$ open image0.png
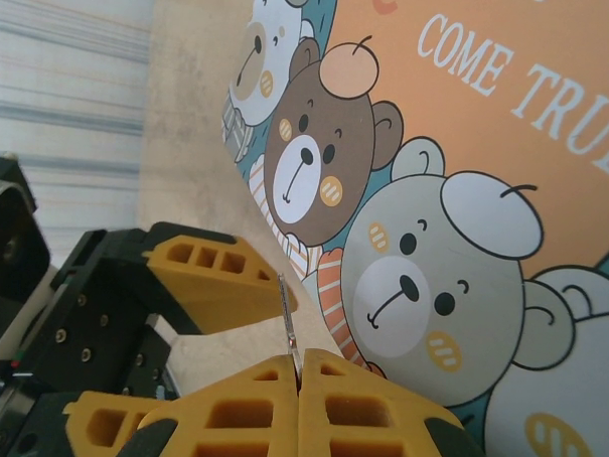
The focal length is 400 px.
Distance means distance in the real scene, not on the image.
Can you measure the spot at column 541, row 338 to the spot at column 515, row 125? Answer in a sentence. The real-world distance between the spot at column 541, row 338 and the spot at column 515, row 125 is approximately 3cm.
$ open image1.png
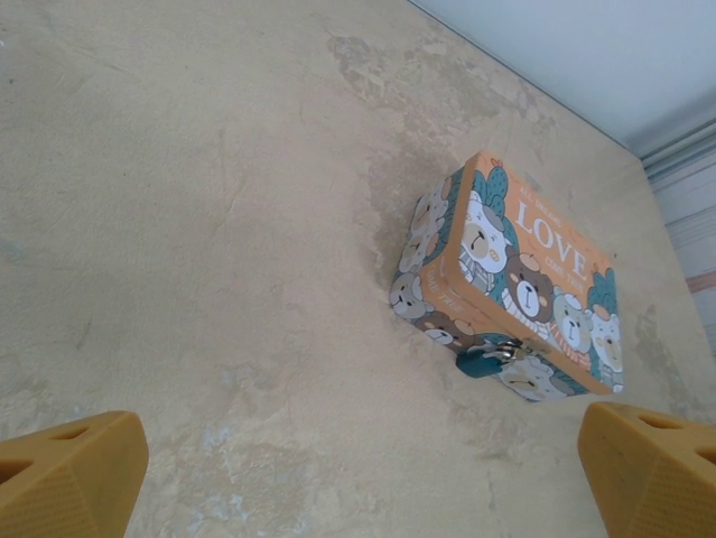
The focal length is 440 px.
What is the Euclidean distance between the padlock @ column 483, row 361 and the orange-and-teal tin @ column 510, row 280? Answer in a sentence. distance from the padlock @ column 483, row 361 to the orange-and-teal tin @ column 510, row 280 is roughly 7cm
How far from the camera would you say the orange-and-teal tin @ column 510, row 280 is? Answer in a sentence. The camera is separated from the orange-and-teal tin @ column 510, row 280 by 29cm.
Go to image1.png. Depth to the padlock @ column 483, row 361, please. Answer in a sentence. The photo places the padlock @ column 483, row 361 at a depth of 32cm.
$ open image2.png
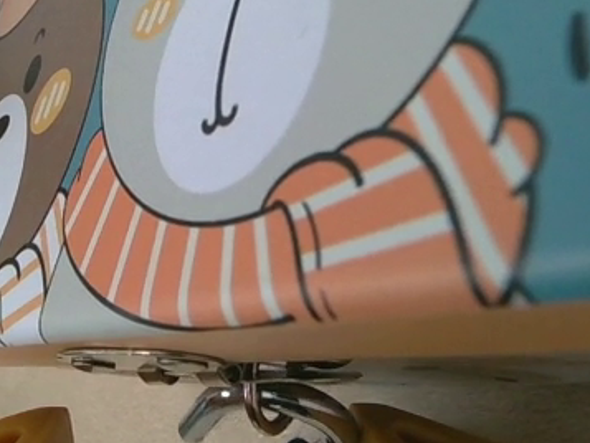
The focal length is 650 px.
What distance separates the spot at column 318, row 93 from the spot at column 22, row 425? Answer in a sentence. Going straight from the spot at column 318, row 93 to the spot at column 22, row 425 covers 6cm.
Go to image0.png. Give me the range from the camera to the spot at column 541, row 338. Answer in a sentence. The distance from the camera to the spot at column 541, row 338 is 6cm.
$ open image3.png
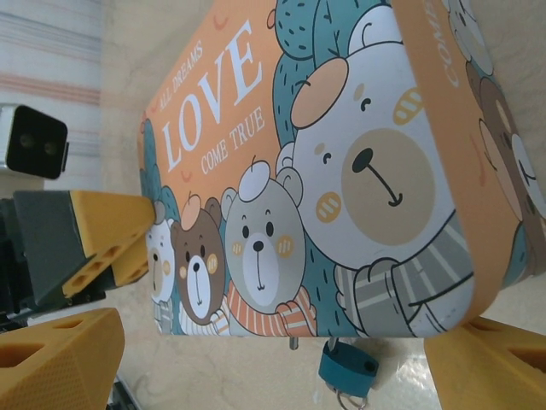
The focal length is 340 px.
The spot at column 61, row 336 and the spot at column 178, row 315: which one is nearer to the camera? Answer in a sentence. Of the spot at column 61, row 336 and the spot at column 178, row 315, nearest the camera position is the spot at column 61, row 336.
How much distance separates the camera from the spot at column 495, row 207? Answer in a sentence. The distance from the camera to the spot at column 495, row 207 is 7cm.
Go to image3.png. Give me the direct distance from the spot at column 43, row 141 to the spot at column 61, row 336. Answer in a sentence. Measured point to point, the spot at column 43, row 141 and the spot at column 61, row 336 are 19cm apart.
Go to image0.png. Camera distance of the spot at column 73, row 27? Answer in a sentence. The spot at column 73, row 27 appears at a camera distance of 57cm.
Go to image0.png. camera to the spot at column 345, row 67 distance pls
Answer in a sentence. The spot at column 345, row 67 has a depth from the camera of 10cm.
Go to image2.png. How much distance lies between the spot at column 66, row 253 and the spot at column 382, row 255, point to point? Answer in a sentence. The spot at column 66, row 253 and the spot at column 382, row 255 sit about 3cm from each other.
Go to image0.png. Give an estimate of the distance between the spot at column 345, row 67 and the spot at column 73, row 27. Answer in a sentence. Measured in 3D, the distance from the spot at column 345, row 67 to the spot at column 73, row 27 is 64cm.
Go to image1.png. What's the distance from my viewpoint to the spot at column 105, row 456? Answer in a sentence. In camera coordinates, the spot at column 105, row 456 has a depth of 8cm.
